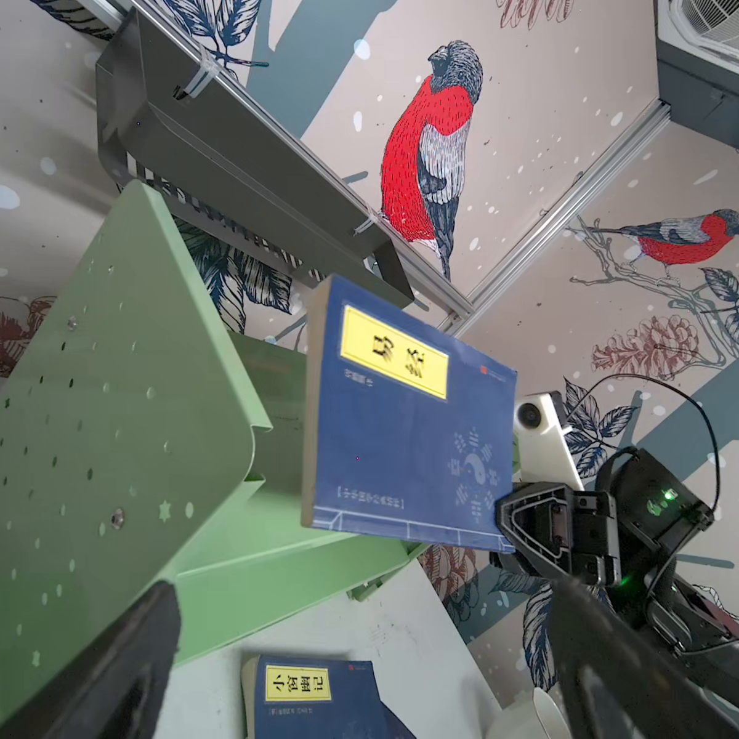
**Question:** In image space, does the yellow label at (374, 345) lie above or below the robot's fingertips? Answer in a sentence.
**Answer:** The yellow label at (374, 345) appears above the robot's fingertips in the photo.

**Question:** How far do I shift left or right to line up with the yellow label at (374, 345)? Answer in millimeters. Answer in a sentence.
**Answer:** Centering the tool tip on the yellow label at (374, 345) calls for a sideways translation of 10 mm to the right.

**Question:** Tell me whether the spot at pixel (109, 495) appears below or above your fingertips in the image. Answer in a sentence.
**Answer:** In the image, the spot at pixel (109, 495) is above the fingertips.

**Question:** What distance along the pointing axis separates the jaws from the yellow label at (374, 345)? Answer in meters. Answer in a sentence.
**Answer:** The approach-axis offset between the TCP and the yellow label at (374, 345) is 0.161 m.

